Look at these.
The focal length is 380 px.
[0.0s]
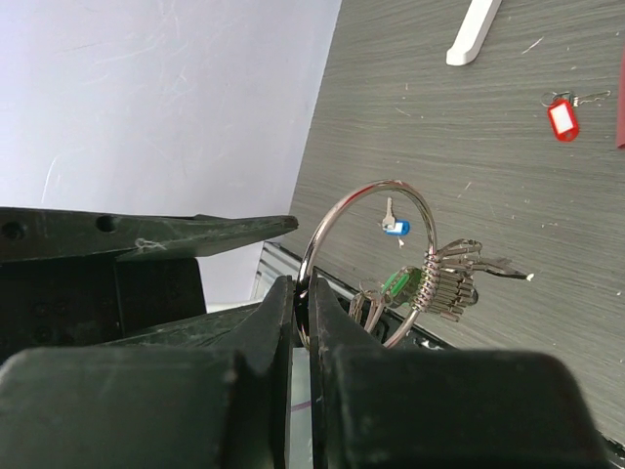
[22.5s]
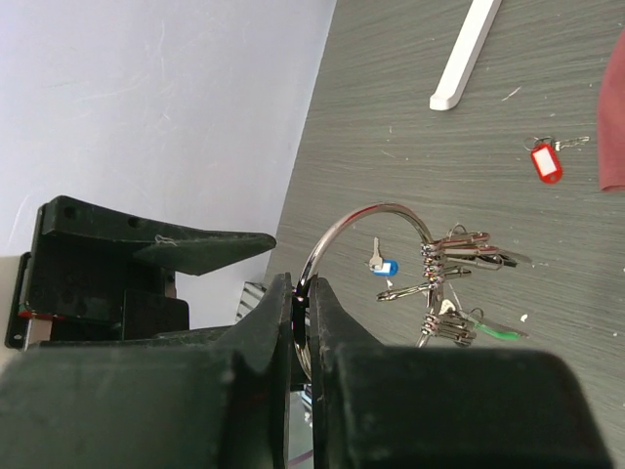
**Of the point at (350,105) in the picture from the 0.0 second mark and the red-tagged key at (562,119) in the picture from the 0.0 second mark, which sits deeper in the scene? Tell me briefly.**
The point at (350,105) in the picture from the 0.0 second mark.

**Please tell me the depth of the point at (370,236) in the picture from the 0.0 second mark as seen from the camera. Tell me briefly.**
About 62.2 cm from the camera.

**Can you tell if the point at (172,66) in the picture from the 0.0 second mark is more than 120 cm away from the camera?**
no

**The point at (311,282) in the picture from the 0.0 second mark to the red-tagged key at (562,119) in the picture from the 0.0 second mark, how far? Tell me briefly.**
Somewhere around 40.8 cm.

